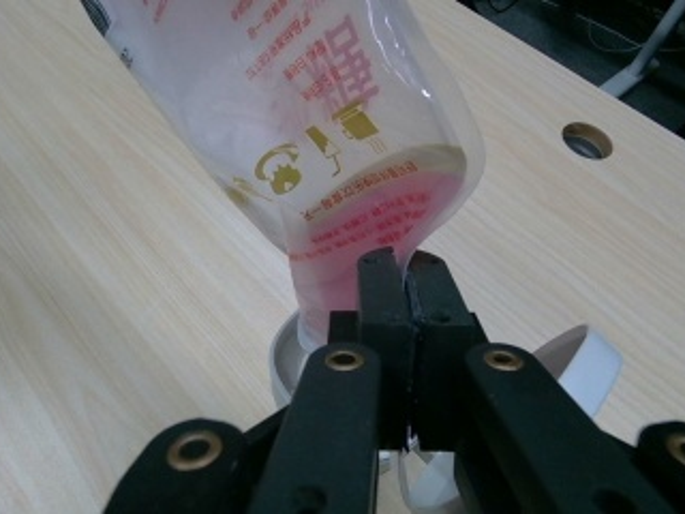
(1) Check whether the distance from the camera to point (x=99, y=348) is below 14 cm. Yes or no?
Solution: no
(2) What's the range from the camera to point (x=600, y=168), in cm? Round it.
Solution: approximately 42 cm
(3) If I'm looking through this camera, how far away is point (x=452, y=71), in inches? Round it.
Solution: approximately 19 in
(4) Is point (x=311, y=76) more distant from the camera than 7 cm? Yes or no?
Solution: yes
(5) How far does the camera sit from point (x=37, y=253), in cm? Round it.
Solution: approximately 33 cm
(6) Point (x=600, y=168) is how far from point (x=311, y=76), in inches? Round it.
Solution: approximately 16 in
